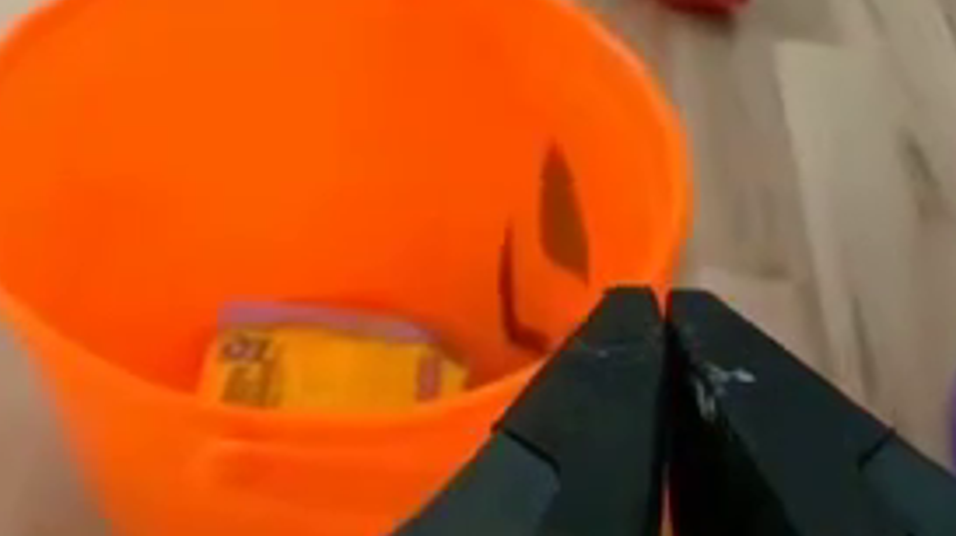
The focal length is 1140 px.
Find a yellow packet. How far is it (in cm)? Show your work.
Position in the image: (285, 366)
Edges: (208, 364), (464, 374)
Apparent size = √((464 - 208)² + (374 - 364)²) = 256 px
Physical size ≈ 6.9 cm
Depth = focal length × physical size / apparent size = 1140 × 6.9 / 256 = 30.7 cm
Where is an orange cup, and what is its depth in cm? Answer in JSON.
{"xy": [306, 117], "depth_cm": 30.1}
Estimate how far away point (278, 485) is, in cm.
18.0
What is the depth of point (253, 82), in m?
0.290
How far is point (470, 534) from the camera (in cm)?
6.1
